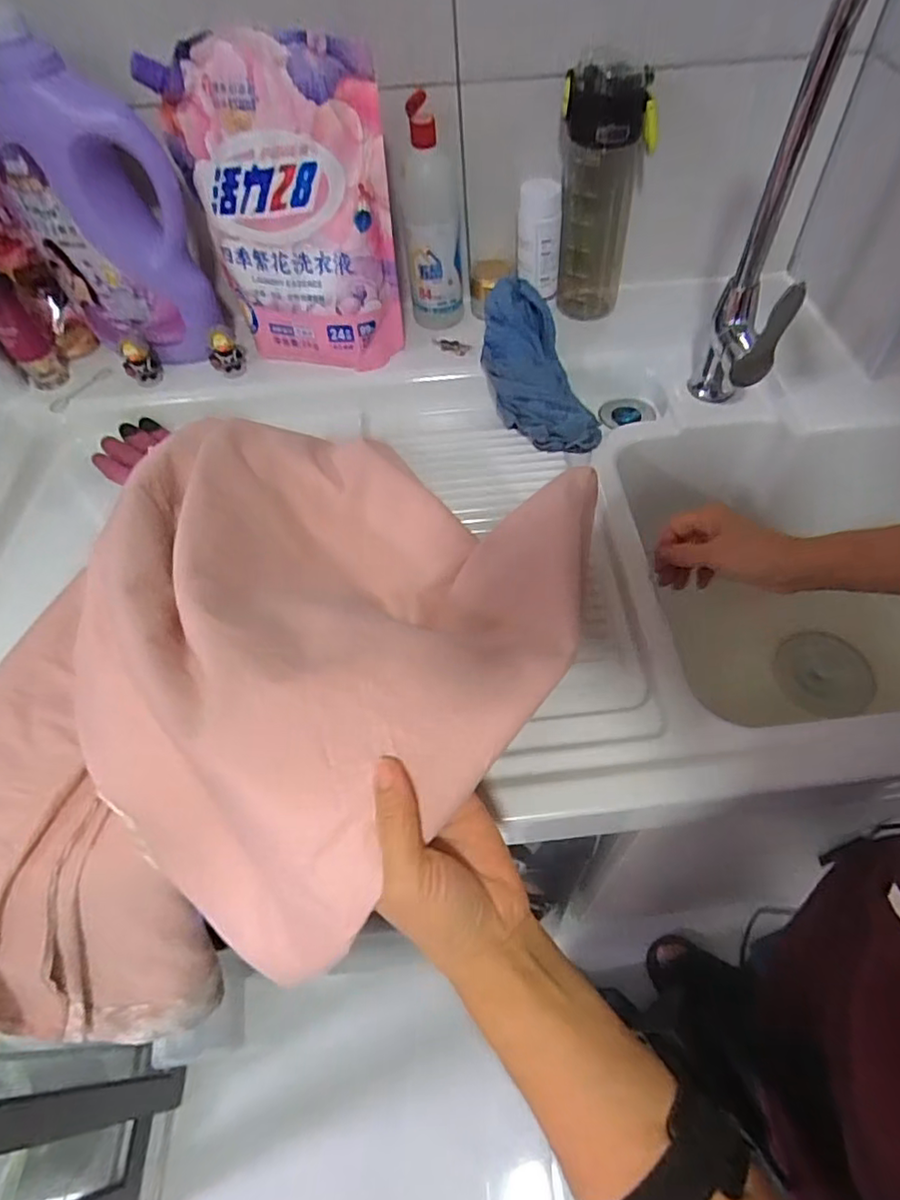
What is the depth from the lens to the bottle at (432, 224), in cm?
65.3
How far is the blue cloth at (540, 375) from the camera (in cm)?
64.9
